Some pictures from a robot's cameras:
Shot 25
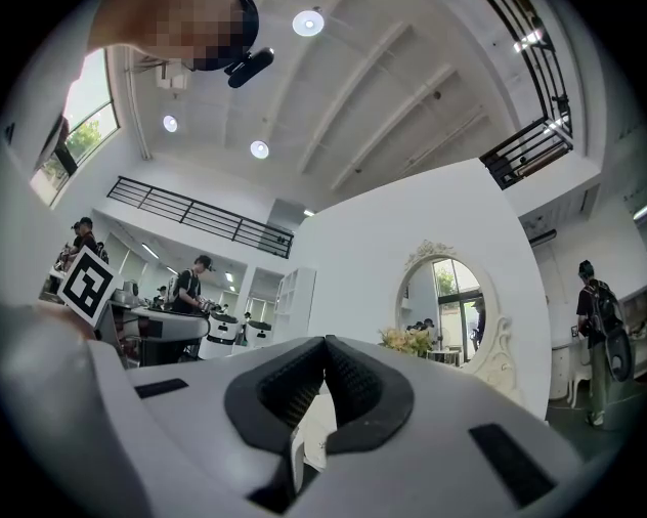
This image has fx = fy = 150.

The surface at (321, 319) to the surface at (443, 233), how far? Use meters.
1.3 m
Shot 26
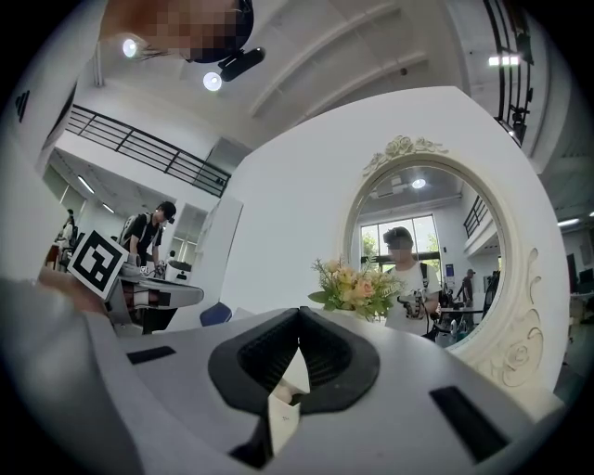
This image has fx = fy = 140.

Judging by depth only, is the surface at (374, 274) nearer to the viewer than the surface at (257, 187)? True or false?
true
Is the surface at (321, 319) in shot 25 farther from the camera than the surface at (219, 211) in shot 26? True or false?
true
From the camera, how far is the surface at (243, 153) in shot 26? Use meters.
4.2 m
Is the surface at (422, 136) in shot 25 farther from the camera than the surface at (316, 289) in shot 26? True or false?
true
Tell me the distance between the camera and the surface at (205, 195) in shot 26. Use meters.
3.0 m
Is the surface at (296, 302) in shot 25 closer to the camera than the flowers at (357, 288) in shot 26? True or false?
false
